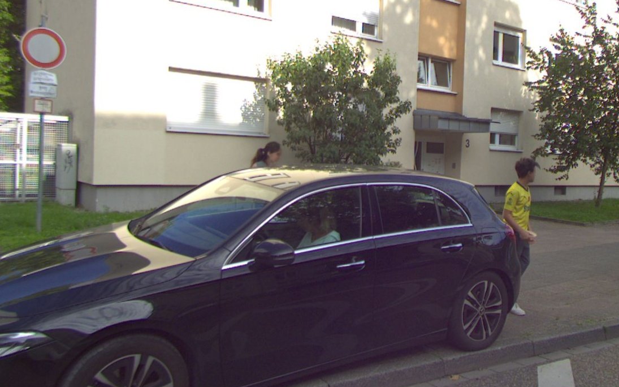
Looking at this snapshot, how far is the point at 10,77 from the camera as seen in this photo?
895 inches

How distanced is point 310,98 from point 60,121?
7070mm

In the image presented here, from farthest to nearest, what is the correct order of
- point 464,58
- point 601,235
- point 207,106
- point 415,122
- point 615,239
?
1. point 464,58
2. point 415,122
3. point 207,106
4. point 601,235
5. point 615,239

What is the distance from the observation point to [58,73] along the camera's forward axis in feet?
51.4

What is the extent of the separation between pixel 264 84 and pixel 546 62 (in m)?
11.2

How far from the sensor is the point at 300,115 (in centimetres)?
1220

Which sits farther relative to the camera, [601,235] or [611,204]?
[611,204]

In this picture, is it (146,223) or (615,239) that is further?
(615,239)

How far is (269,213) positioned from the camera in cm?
343

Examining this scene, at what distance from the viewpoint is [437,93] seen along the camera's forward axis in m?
17.1

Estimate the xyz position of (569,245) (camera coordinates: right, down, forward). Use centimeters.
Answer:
(481, 94, 1006)

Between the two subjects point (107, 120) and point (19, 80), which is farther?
point (19, 80)

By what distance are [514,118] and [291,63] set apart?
33.5 feet

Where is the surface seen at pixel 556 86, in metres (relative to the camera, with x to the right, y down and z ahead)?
(7.63, -3.17, 16.67)

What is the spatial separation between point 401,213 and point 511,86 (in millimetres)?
15377

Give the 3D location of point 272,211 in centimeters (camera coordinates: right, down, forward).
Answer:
(-23, 11, 356)

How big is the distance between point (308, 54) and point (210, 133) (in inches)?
112

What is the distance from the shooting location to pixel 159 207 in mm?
4619

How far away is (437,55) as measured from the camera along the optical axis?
1729 cm

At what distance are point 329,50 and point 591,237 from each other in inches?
282

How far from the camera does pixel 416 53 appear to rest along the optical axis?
634 inches

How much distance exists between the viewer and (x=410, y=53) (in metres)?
16.0

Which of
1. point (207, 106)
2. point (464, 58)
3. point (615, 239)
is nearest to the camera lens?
point (615, 239)
